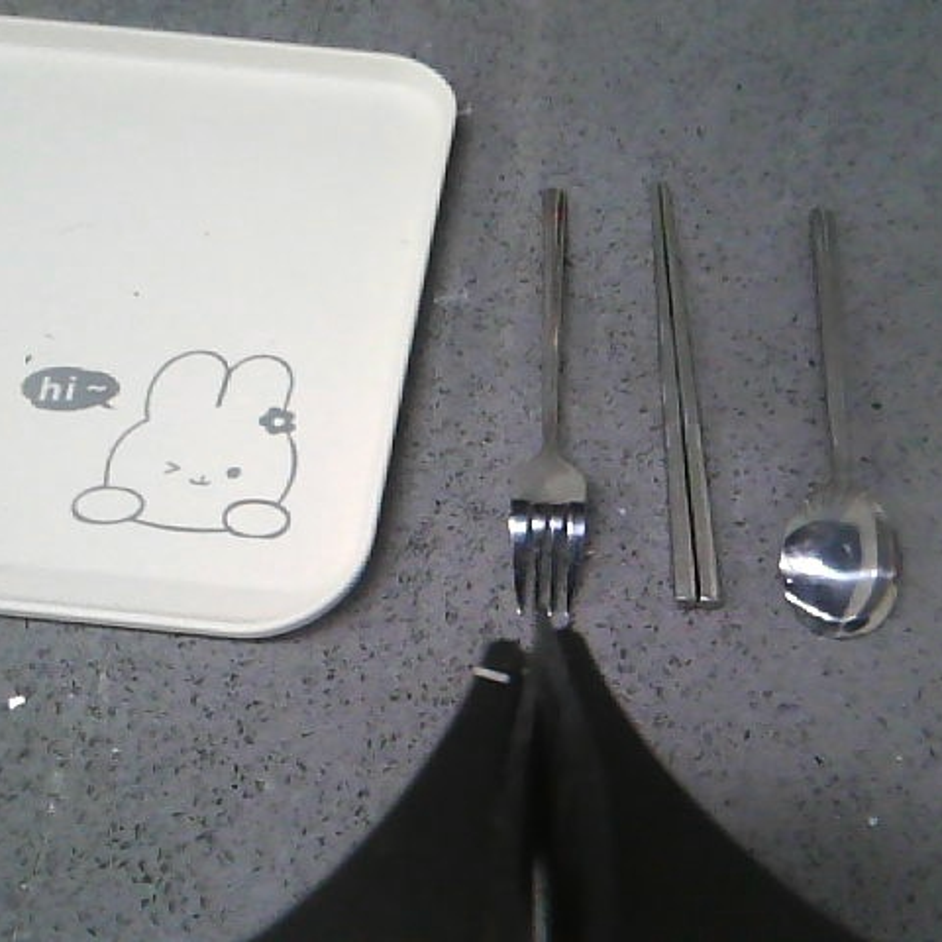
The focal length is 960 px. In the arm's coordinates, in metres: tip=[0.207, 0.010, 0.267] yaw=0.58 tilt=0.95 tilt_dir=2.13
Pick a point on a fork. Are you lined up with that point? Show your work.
Fork: at (550, 489)
Going straight down, the gripper lands at: (535, 921)
Gap right in the picture ~ 0.008 m
Gap up in the picture ~ 0.127 m
Picture right, in the arm's axes = (cos(yaw), sin(yaw)) = (cos(0.58), sin(0.58)) = (0.836, 0.548)
Picture up, in the arm's axes = (-sin(yaw), cos(yaw)) = (-0.548, 0.836)
Move = gap right * picture right + gap up * picture up = 0.008 * (0.836, 0.548) + 0.127 * (-0.548, 0.836) = (-0.063, 0.111) m
Goal = tip + move = (0.207, 0.010) + (-0.063, 0.111) = (0.144, 0.121) m
Distance to move = sqrt((-0.063)**2 + 0.111**2) = 0.128 m
Lined up (within 0.02 m)? 0.128 >= 0.02, so no
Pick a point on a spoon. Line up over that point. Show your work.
Spoon: at (842, 558)
Going straight down, the gripper lands at: (535, 921)
Gap right in the picture ~ 0.099 m
Gap up in the picture ~ 0.102 m
Picture right, in the arm's axes = (cos(yaw), sin(yaw)) = (cos(0.58), sin(0.58)) = (0.836, 0.548)
Picture up, in the arm's axes = (-sin(yaw), cos(yaw)) = (-0.548, 0.836)
Move = gap right * picture right + gap up * picture up = 0.099 * (0.836, 0.548) + 0.102 * (-0.548, 0.836) = (0.027, 0.140) m
Goal = tip + move = (0.207, 0.010) + (0.027, 0.140) = (0.234, 0.150) m
Distance to move = sqrt(0.027**2 + 0.140**2) = 0.143 m
Lined up before moving (within 0.02 m)? 0.143 >= 0.02, so no
